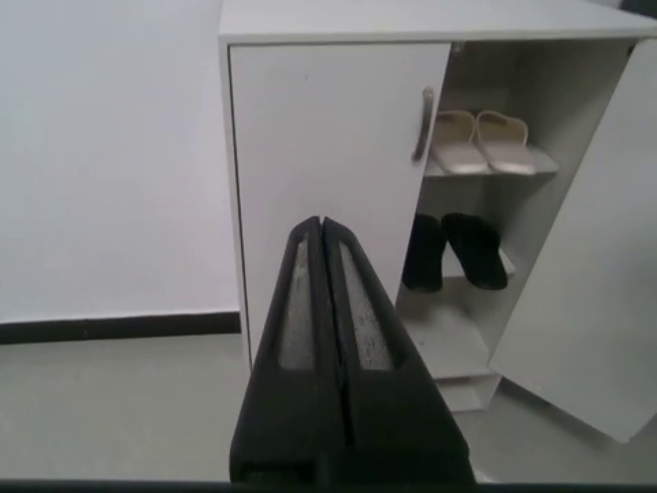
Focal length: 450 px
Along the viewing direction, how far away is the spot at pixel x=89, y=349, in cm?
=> I'd estimate 107.3 cm.
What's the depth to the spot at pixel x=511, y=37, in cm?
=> Somewhere near 52.4 cm.
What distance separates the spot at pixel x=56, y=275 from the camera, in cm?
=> Depth: 96.6 cm.
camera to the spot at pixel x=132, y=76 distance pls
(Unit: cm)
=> Roughly 74.5 cm from the viewpoint.
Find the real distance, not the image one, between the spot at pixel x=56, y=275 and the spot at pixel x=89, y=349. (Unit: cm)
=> About 22.0 cm, straight-line.
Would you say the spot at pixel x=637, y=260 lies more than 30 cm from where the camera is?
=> yes
